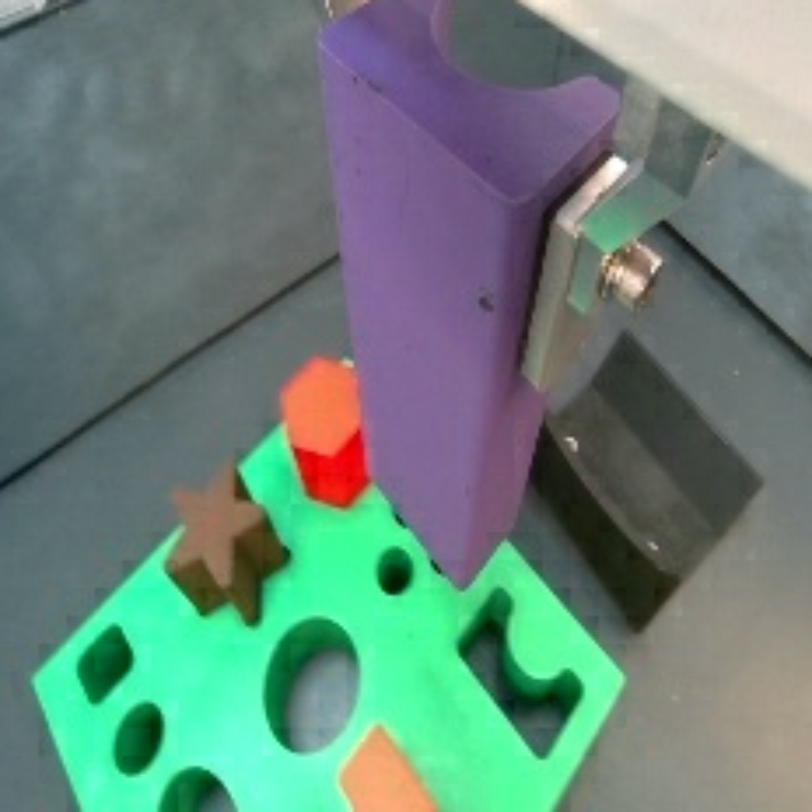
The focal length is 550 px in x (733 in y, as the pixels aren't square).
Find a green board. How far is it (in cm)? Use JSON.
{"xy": [155, 701], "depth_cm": 29.1}
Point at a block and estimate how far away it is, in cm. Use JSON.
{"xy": [320, 407], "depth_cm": 30.8}
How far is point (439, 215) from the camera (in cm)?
12.2
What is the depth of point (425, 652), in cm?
29.7
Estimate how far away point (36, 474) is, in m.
0.410
